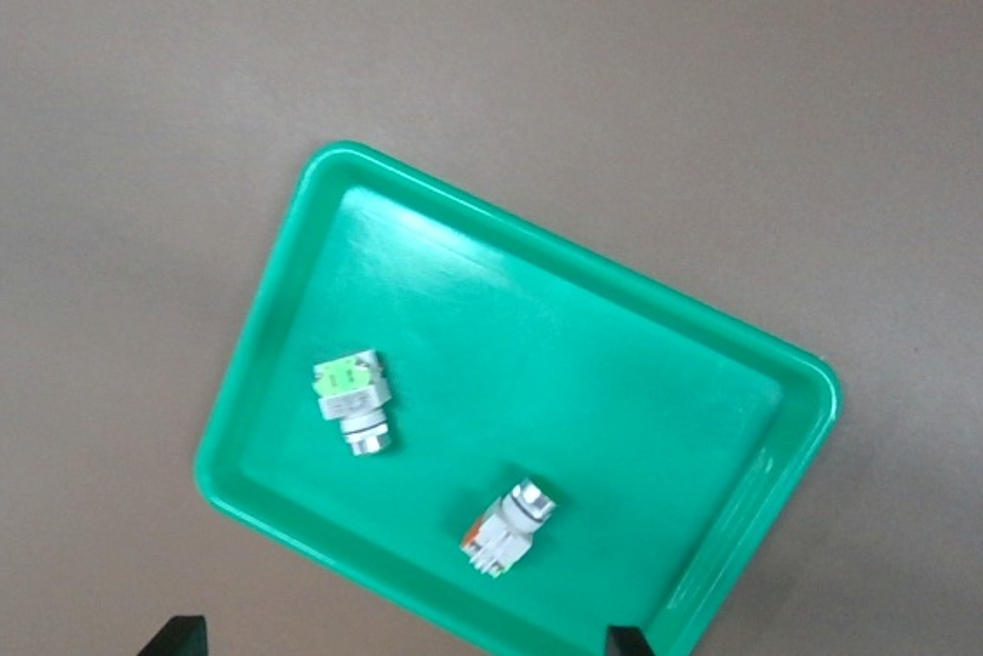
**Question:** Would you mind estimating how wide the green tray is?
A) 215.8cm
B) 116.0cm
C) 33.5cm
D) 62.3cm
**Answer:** C

